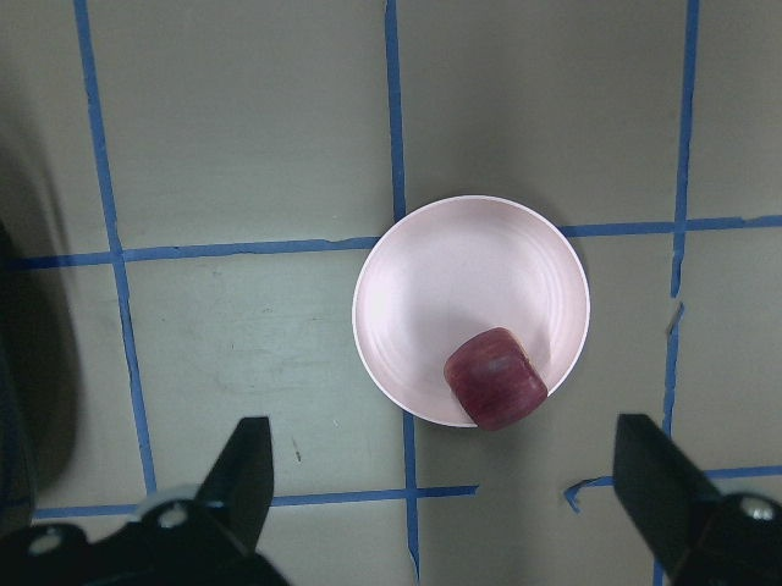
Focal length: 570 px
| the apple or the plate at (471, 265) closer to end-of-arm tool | the apple |
